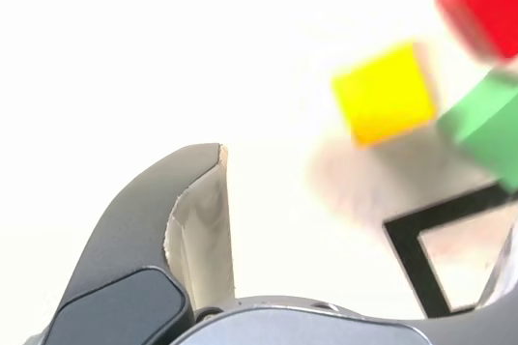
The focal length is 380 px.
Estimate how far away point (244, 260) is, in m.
0.292
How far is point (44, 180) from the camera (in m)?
0.303
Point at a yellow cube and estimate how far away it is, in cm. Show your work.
Position in the image: (385, 99)
Edge pixels: (371, 61), (402, 133)
Size in the image = √((402 - 371)² + (133 - 61)²) = 78 px
True size ≈ 4.1 cm
Distance from the camera = focal length · true size / size in the image = 380 · 4.1 / 78 = 20.0 cm
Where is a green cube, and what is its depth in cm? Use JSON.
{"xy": [490, 124], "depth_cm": 18.0}
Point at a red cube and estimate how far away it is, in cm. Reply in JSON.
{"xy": [488, 2], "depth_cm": 15.9}
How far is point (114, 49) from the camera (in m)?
0.246
